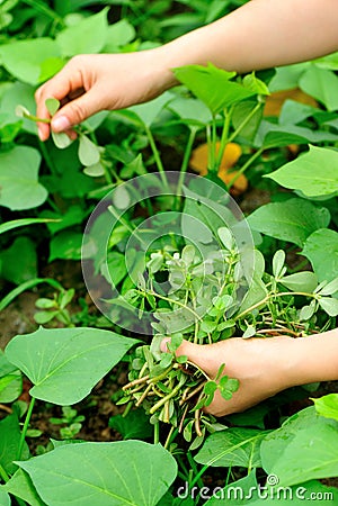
depth from camera for the seedling at column 64, row 141
Give it in m.

Estimated at 1.39 metres.

Please tell me how long the heart-shaped leaf at column 67, row 360 is. Give it in m.

Around 0.12 metres long.

